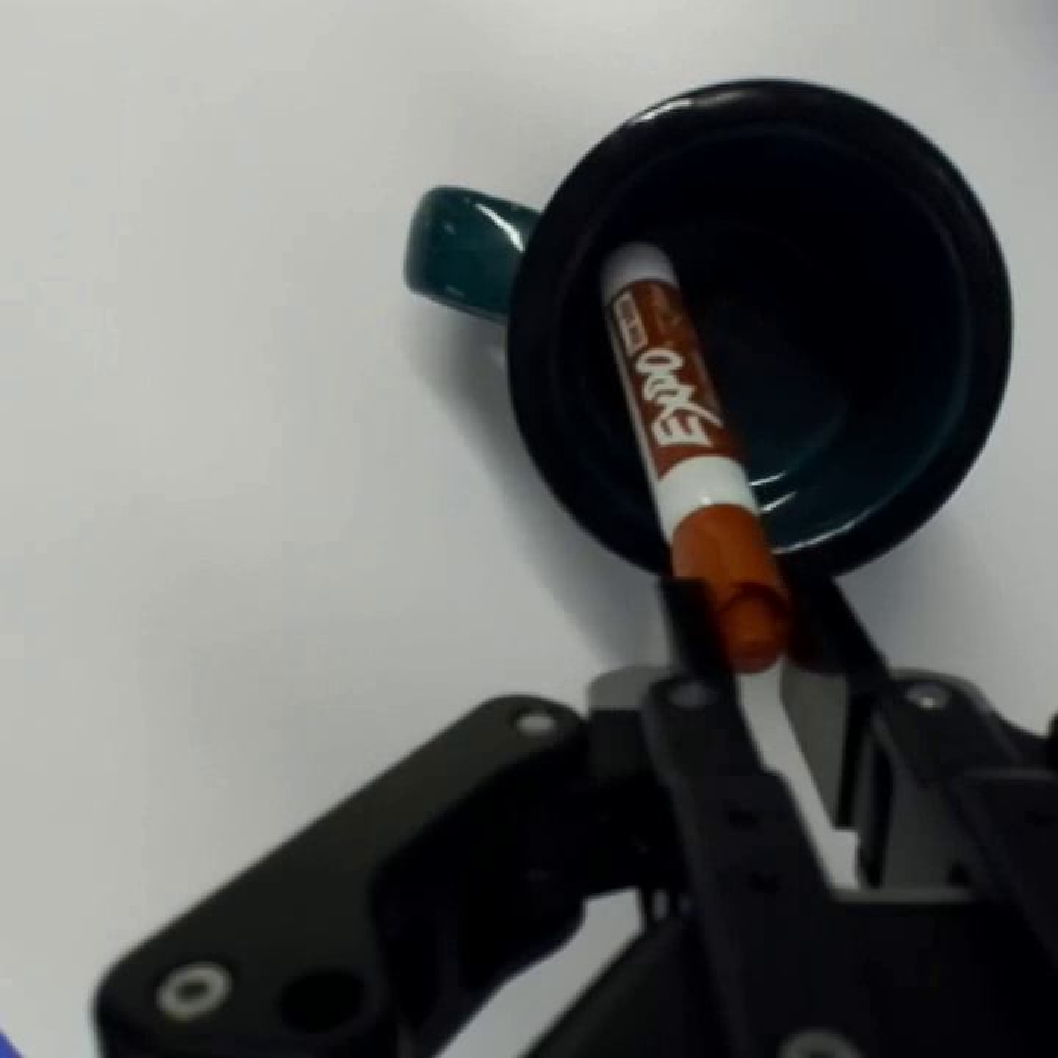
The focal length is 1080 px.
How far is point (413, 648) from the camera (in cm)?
32.4
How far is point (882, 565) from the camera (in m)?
0.313
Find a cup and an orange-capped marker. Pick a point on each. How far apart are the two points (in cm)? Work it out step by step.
Cup: at (811, 215), depth ≈ 25.4 cm
Orange-capped marker: at (688, 445), depth ≈ 20.3 cm
Gap in the image plane ≈ 6.9 cm
Depth gap = 25.4 − 20.3 = 5.1 cm
Straight-line distance = √(gap in the image plane² + depth gap²) = √(6.9² + 5.1²) = 8.6 cm
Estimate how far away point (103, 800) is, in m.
0.338
